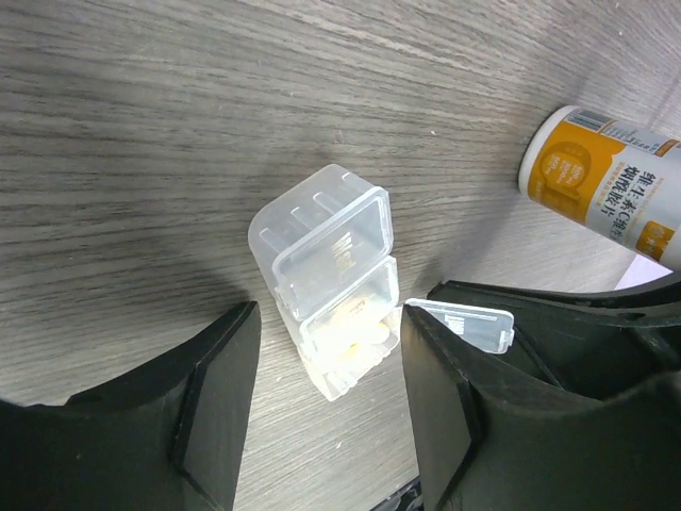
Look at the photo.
**Work out how far the gripper fingertips are from the pill box located at <332, 229>. I need it in centimetres. Reply in plain English.**
Around 3.8 cm, I'd say.

